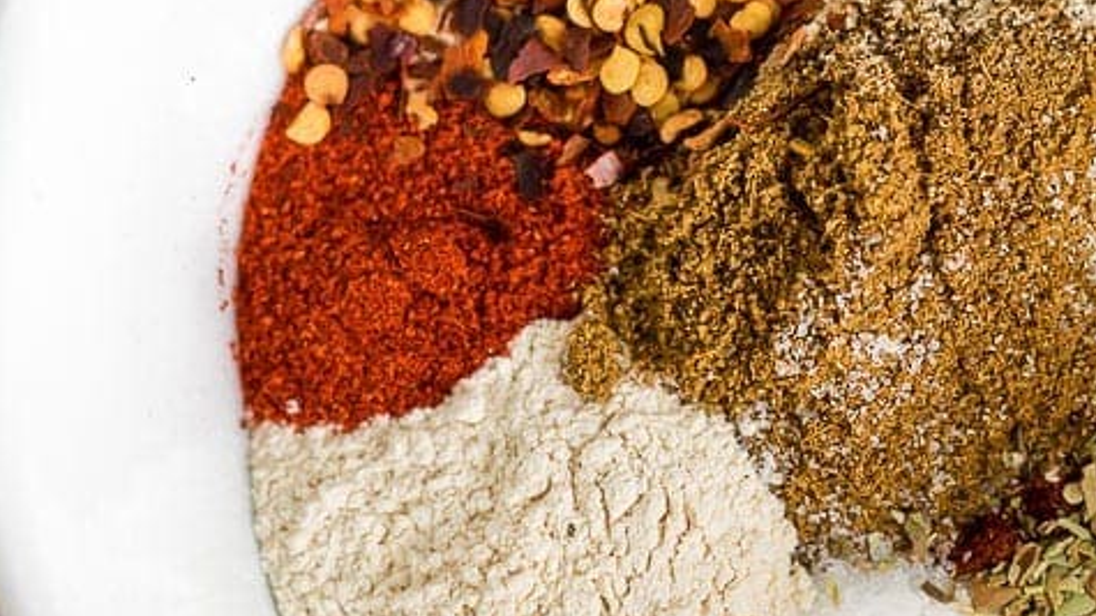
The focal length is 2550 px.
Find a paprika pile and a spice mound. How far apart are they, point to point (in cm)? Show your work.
Paprika pile: at (395, 259), depth ≈ 21.4 cm
Spice mound: at (921, 337), depth ≈ 21.1 cm
Offset across the image ≈ 4.5 cm
Depth offset = 21.4 − 21.1 = 0.3 cm
Straight-line distance = √(offset across the image² + depth offset²) = √(4.5² + 0.3²) = 4.5 cm
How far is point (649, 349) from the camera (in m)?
0.213
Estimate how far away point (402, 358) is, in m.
0.213
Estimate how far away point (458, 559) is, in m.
0.210
